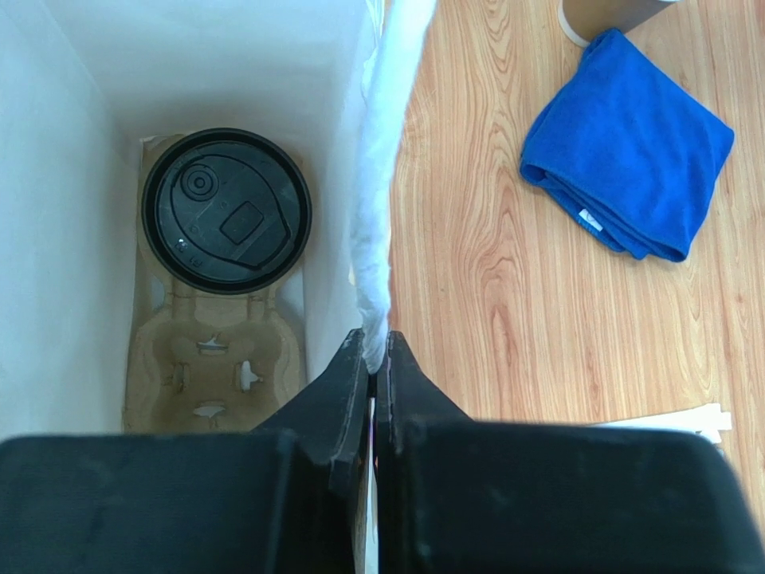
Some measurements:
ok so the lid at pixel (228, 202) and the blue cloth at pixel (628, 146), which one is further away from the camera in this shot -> Looks like the blue cloth.
